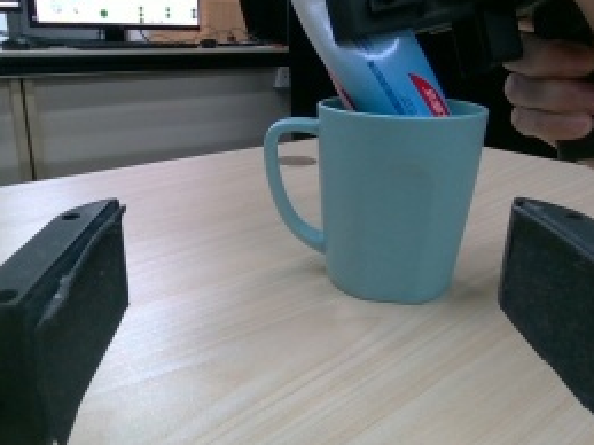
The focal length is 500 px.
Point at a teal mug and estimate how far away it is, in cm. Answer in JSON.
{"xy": [397, 161], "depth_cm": 23.5}
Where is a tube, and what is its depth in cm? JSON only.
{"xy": [384, 76], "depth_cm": 23.8}
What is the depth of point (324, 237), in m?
0.280
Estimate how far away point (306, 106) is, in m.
1.479
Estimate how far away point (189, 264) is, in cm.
30.8
